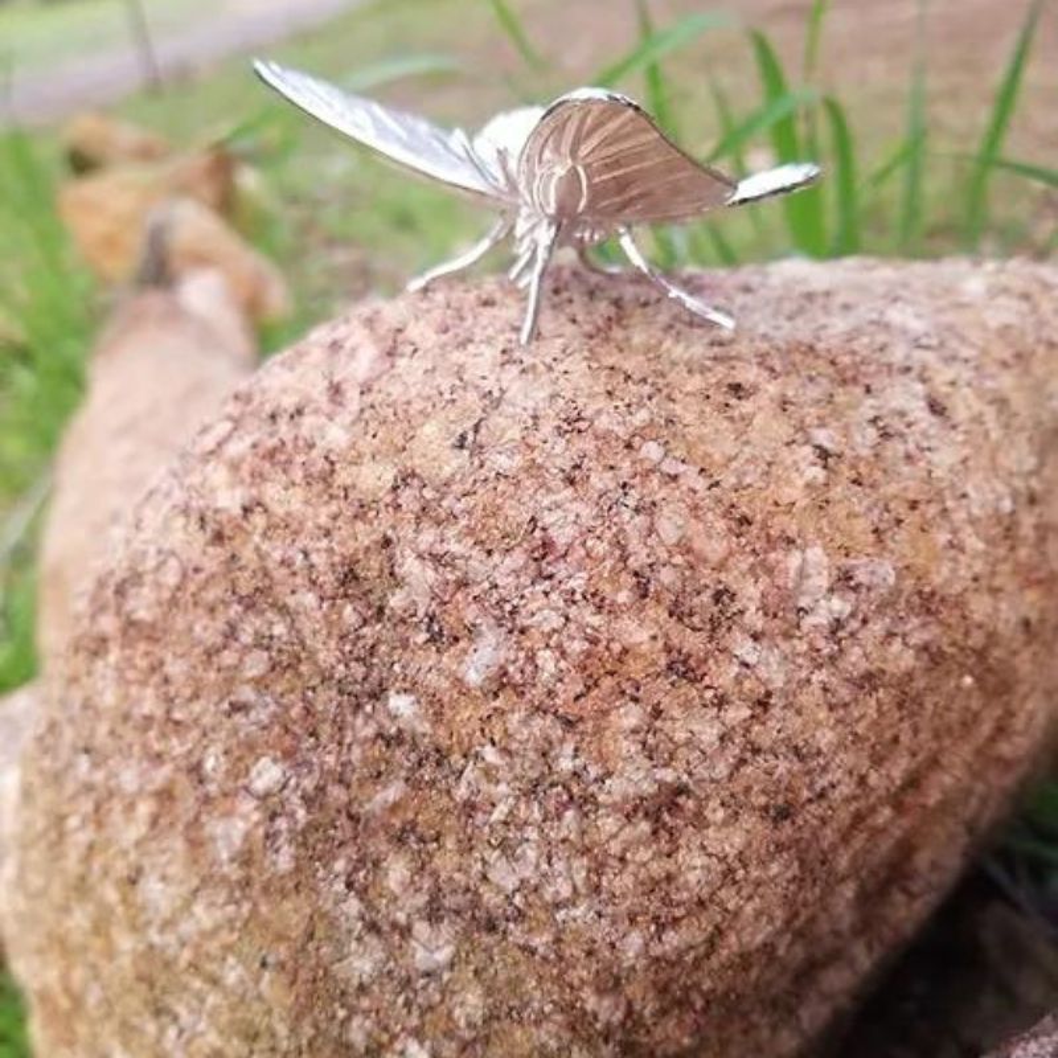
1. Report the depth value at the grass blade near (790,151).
Approx. 369 mm
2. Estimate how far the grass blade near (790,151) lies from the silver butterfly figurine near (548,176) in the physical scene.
Approx. 111 mm
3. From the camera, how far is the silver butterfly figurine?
Approx. 268 mm
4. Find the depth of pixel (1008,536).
Approx. 273 mm
